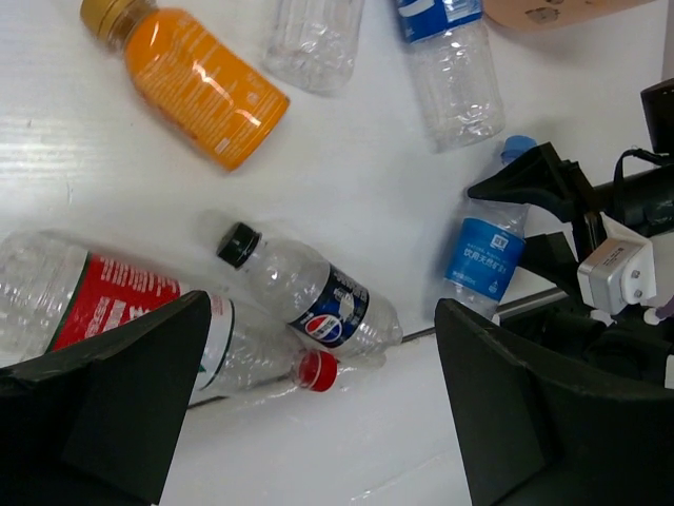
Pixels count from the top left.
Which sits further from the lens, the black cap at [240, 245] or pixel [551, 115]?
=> Pixel [551, 115]
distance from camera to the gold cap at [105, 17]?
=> 219 mm
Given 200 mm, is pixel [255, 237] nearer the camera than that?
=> No
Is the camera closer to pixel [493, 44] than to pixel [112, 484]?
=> No
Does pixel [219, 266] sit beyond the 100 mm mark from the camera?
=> Yes
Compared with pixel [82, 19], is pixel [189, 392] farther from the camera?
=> No
